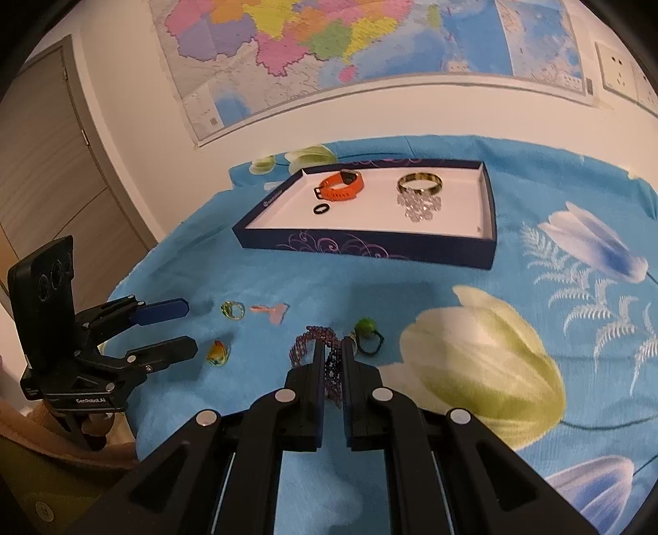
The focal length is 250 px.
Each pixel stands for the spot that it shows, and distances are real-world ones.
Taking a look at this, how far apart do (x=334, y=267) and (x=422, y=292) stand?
3.44 inches

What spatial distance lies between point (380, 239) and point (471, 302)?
0.306ft

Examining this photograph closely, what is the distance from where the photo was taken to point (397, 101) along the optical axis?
33.0 cm

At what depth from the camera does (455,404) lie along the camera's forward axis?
12.2cm

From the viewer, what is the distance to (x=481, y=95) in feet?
0.832

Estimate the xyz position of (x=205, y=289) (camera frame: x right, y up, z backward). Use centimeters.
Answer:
(-15.0, -0.6, -27.9)

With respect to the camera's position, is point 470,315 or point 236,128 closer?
point 470,315

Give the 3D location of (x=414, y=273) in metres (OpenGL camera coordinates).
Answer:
(0.071, 0.009, -0.205)

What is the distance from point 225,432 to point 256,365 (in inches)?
4.83

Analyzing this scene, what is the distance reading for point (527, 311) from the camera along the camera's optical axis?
0.143m

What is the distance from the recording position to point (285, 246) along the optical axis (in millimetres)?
281

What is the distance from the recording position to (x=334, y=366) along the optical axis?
4.68 inches

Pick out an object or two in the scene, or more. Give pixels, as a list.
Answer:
- yellow ring (218, 354)
- purple braided bracelet (302, 340)

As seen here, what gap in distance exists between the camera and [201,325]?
235mm

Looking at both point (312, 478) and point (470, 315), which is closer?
point (312, 478)

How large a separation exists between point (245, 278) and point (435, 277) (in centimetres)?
19.7

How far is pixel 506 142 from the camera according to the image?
0.915 feet

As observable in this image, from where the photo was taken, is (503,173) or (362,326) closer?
(362,326)
